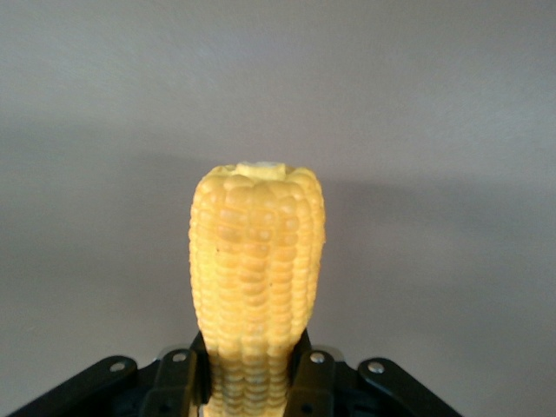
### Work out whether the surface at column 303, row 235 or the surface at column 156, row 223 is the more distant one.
the surface at column 156, row 223

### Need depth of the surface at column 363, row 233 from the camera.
about 233 millimetres

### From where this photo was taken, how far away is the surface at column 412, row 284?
about 241 millimetres

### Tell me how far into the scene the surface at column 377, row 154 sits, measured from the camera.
about 220 millimetres

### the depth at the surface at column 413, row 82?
about 208 millimetres

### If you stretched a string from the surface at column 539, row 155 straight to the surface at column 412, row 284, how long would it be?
about 118 millimetres

